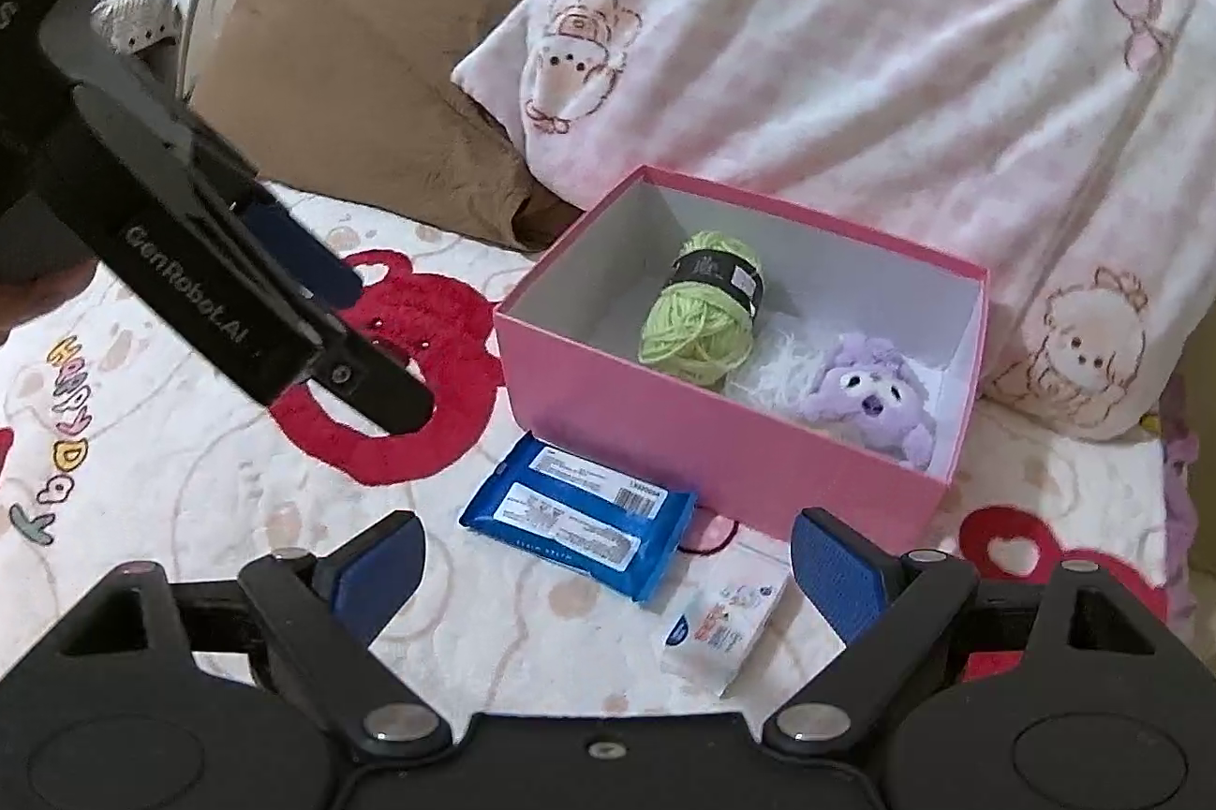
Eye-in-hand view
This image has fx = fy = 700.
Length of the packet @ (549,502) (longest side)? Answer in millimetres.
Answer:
126 mm
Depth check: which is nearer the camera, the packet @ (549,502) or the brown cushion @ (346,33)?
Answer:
the packet
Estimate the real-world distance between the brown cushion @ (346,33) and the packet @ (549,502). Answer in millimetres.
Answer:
554 mm
